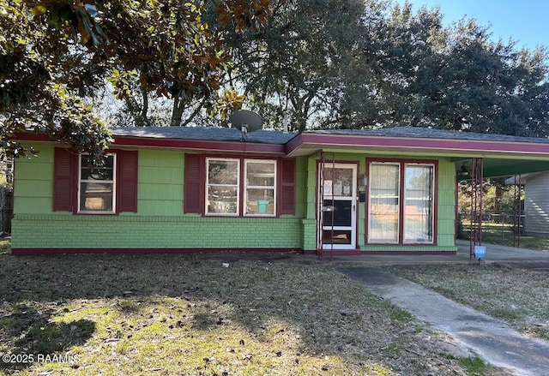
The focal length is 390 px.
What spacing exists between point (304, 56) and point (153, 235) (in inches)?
467

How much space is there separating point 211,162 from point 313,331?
5.78 m

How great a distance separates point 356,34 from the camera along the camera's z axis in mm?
17859

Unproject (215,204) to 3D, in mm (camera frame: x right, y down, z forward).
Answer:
(-1368, 380, 9000)

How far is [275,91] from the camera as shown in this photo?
19.7 metres

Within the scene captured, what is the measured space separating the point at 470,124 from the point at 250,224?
49.8 feet

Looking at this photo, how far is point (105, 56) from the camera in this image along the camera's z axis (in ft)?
14.2

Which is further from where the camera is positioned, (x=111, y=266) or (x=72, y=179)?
(x=72, y=179)

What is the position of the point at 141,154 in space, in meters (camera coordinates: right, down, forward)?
(-2.97, -0.75, 8.67)

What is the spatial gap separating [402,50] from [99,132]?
17124 millimetres

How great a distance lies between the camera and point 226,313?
4465 mm

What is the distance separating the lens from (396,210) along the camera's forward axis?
9070 millimetres

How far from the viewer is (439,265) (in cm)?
799

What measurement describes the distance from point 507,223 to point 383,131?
1729 cm

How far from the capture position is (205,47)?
13.4 feet

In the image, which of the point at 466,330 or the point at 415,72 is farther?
the point at 415,72

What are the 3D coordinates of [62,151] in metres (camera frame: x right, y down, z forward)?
(-4.58, -0.80, 8.34)

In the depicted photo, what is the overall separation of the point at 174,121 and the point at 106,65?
1384 cm

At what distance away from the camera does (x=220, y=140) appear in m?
8.66

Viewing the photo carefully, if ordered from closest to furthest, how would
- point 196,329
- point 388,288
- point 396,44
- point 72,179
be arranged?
point 196,329 → point 388,288 → point 72,179 → point 396,44

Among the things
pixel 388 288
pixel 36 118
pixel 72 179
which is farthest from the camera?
pixel 72 179

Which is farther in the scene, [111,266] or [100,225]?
[100,225]

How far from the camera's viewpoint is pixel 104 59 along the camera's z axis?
445cm
